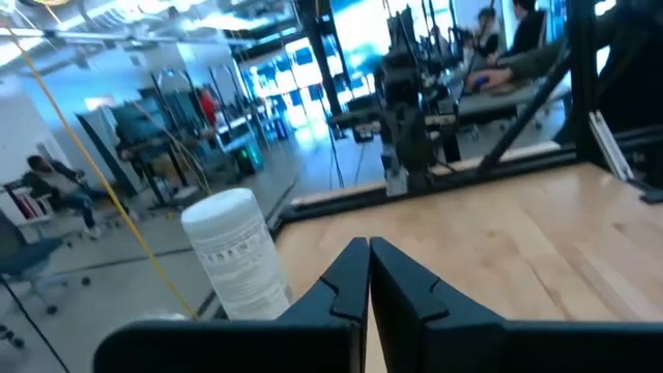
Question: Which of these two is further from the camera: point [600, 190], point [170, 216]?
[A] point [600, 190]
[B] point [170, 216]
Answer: B

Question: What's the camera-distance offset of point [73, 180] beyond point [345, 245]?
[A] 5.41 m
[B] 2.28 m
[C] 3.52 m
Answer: C

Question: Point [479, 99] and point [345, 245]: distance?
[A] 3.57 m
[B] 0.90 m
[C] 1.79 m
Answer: B

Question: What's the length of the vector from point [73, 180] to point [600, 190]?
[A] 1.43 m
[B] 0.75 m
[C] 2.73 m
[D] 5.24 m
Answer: D

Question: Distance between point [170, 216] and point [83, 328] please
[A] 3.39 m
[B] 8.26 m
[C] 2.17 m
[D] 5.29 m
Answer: C

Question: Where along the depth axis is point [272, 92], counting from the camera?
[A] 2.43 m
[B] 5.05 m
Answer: B

